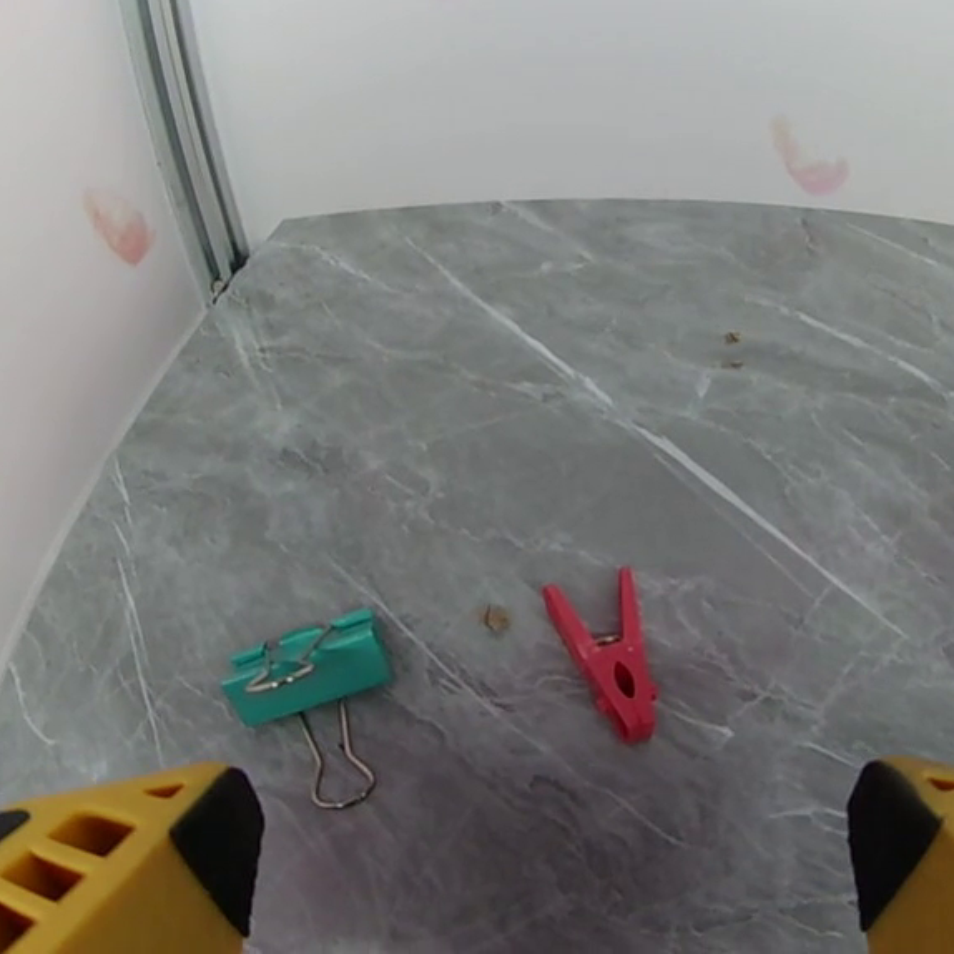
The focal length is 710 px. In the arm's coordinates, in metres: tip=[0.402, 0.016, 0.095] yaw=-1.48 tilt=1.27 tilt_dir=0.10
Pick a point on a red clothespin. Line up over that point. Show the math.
Red clothespin: pixel (610, 658)
Going straight down, the gripper lands at: (582, 902)
Gap right in the picture: about 0.009 m
Gap up in the picture: about 0.070 m
Picture right, in the arm's axes = (cos(yaw), sin(yaw)) = (cos(-1.48), sin(-1.48)) = (0.091, -0.996)
Picture up, in the arm's axes = (-sin(yaw), cos(yaw)) = (0.996, 0.091)
Move = gap right * picture right + gap up * picture up = 0.009 * (0.091, -0.996) + 0.070 * (0.996, 0.091) = (0.071, -0.003) m
Goal = tip + move = (0.402, 0.016) + (0.071, -0.003) = (0.473, 0.013) m
Distance to move = sqrt(0.071^2 + (-0.003)^2) = 0.071 m
Lined up before moving (within 0.02 m)? 0.071 >= 0.02, so no
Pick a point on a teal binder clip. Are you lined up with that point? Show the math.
Teal binder clip: pixel (309, 672)
Going straight down, the gripper lands at: (582, 902)
Gap right in the picture: about -0.079 m
Gap up in the picture: about 0.062 m
Picture right, in the arm's axes = (cos(yaw), sin(yaw)) = (cos(-1.48), sin(-1.48)) = (0.091, -0.996)
Picture up, in the arm's axes = (-sin(yaw), cos(yaw)) = (0.996, 0.091)
Move = gap right * picture right + gap up * picture up = -0.079 * (0.091, -0.996) + 0.062 * (0.996, 0.091) = (0.055, 0.084) m
Goal = tip + move = (0.402, 0.016) + (0.055, 0.084) = (0.457, 0.100) m
Distance to move = sqrt(0.055^2 + 0.084^2) = 0.100 m
Lined up (within 0.02 m)? 0.100 >= 0.02, so no
